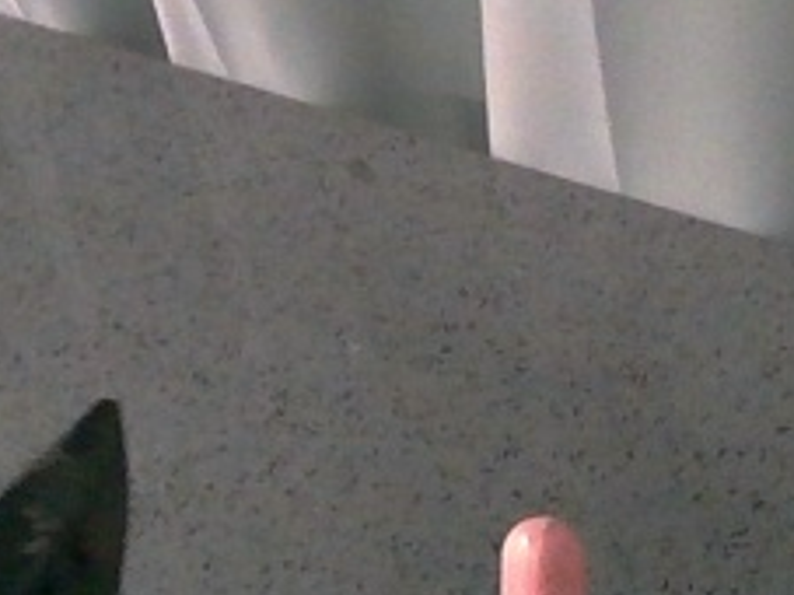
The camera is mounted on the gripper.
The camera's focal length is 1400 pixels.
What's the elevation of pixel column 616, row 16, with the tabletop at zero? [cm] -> ~8.3cm.
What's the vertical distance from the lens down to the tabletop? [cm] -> ~33.1cm.
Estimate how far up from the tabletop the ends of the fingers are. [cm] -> ~25.2cm.
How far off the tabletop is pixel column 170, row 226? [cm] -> ~0.0cm.
